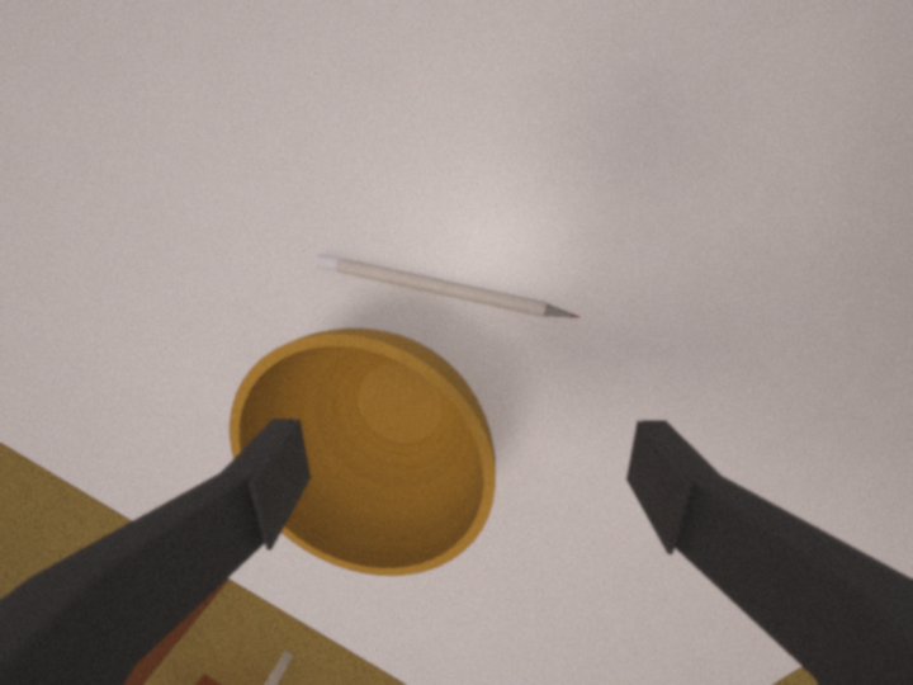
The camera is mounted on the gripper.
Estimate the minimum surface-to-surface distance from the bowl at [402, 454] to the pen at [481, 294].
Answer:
0.027 m
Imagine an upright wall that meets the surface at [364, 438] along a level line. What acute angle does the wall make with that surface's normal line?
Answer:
45 deg
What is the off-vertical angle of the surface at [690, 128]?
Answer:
90 deg
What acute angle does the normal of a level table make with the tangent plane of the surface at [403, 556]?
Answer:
5 deg
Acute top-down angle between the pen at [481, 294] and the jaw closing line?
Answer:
11 deg
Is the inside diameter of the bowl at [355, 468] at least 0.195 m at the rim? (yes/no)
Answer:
no
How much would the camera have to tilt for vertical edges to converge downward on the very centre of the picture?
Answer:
21 deg
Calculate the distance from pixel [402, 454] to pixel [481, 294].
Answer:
0.107 m
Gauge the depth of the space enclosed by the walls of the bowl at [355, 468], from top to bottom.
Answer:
0.059 m
